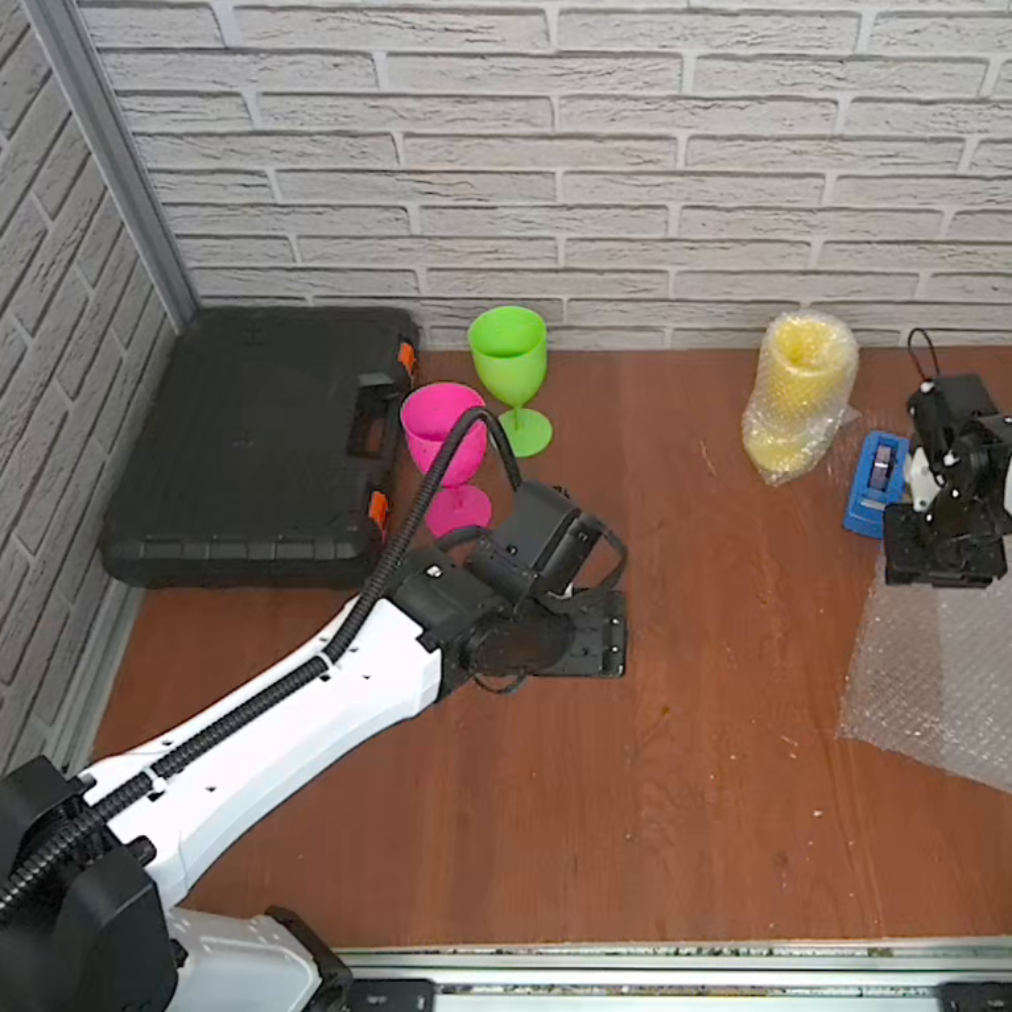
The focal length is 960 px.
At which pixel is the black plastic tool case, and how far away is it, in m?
(264, 449), 1.039 m
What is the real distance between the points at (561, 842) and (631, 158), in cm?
70.6
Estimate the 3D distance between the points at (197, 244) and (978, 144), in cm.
90.3
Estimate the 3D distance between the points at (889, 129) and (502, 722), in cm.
73.5
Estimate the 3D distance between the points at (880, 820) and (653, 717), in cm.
22.6
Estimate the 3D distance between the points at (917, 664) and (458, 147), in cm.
72.7
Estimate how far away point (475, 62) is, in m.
0.97
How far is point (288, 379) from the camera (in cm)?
111.3
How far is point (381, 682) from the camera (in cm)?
51.6
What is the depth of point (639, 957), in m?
0.82
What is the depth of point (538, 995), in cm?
78.2
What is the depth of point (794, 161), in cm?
105.5
